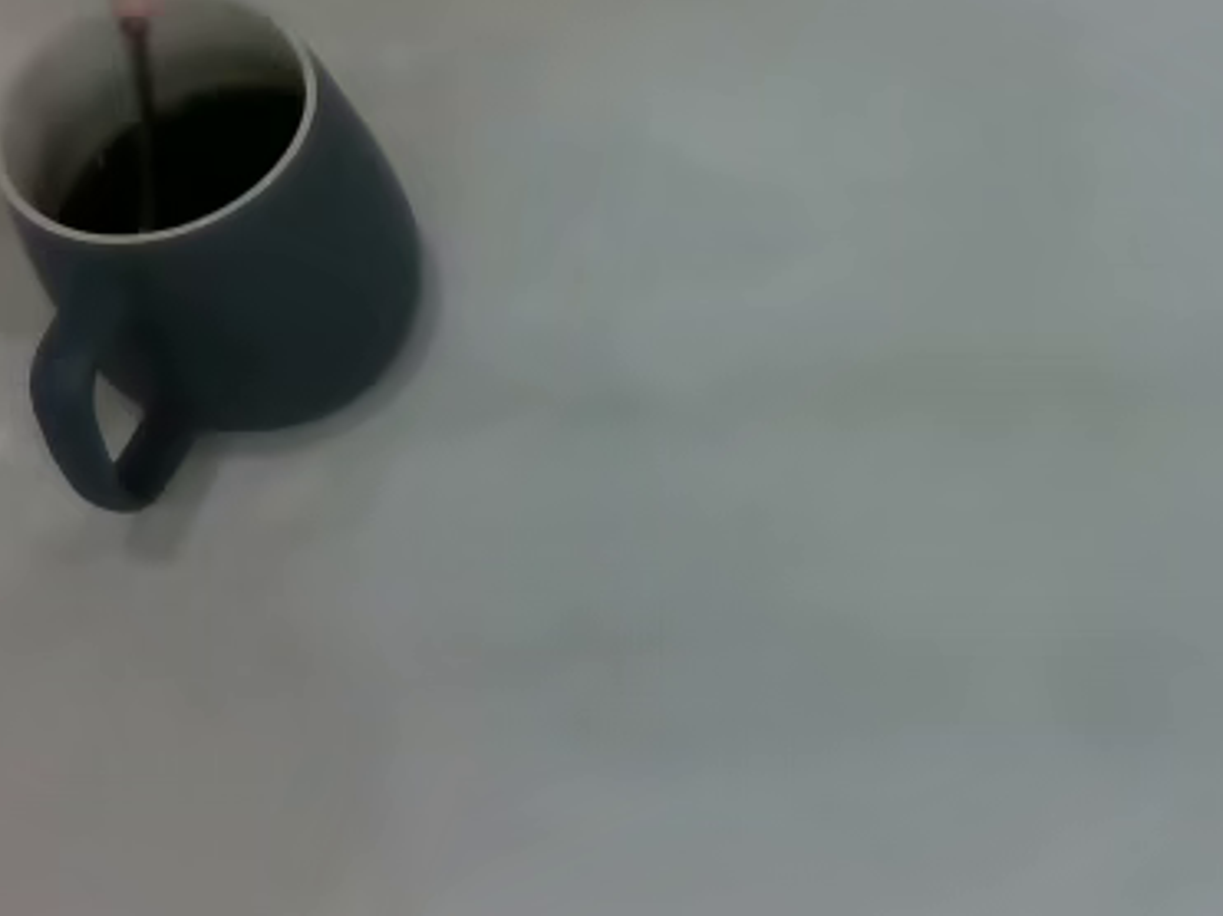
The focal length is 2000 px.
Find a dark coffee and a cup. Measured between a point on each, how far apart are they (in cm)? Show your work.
Dark coffee: pixel (225, 136), depth: about 53.8 cm
Cup: pixel (262, 311), depth: about 51.8 cm
Difference across the image: about 5.1 cm
Depth difference = 53.8 - 51.8 = 2.0 cm
Distance = sqrt(difference across the image^2 + depth difference^2) = sqrt(5.1^2 + 2.0^2) = 5.5 cm
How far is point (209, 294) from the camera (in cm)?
50.8
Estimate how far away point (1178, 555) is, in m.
0.536
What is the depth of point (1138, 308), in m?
0.575
